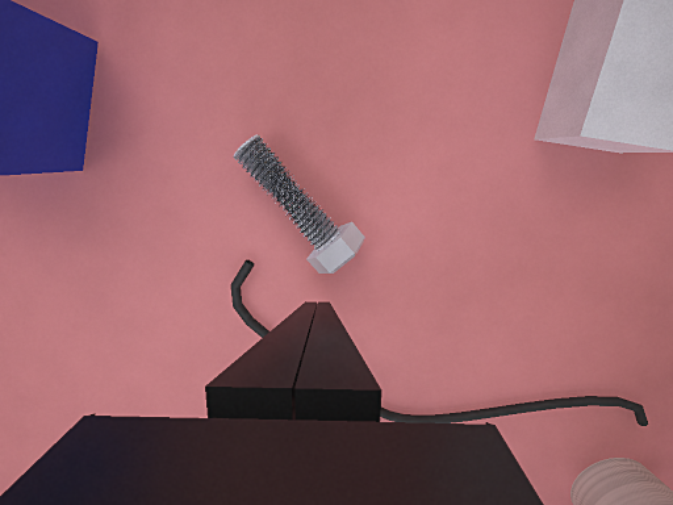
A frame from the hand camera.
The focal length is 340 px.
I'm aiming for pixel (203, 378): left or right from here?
Confirmed: left.
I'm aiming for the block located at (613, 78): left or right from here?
Confirmed: right.
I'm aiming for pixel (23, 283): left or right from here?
Confirmed: left.
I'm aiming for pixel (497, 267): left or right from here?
Confirmed: right.
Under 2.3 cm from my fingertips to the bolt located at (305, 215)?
No
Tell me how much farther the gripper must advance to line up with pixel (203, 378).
0.5 in more.
